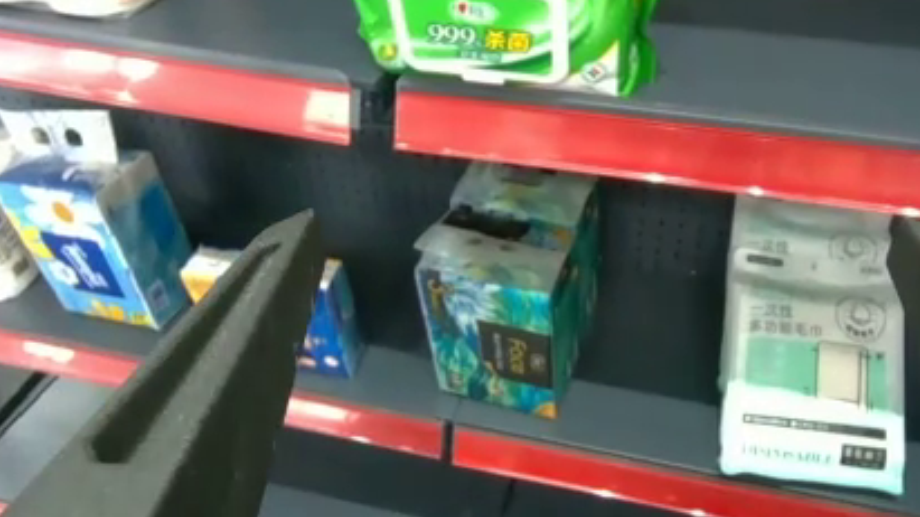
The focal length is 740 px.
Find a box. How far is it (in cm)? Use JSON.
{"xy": [88, 204], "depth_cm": 70.5}
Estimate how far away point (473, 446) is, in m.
0.734
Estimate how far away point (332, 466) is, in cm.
108.3
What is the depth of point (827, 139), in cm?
44.5
